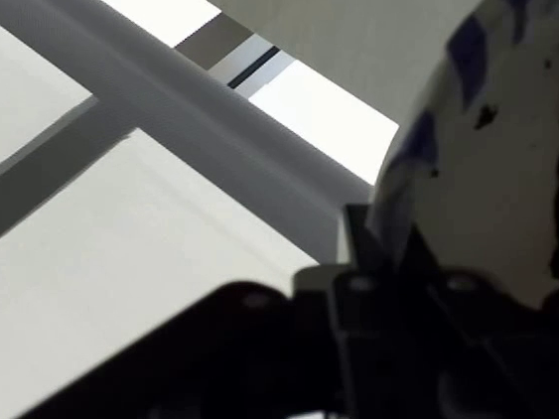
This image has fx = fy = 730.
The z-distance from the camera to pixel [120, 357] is 10.6 centimetres.
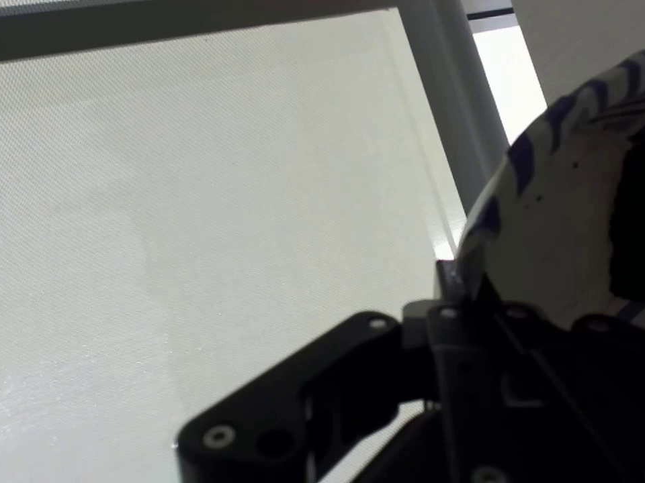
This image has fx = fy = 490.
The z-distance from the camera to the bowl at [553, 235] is 17.3 centimetres.
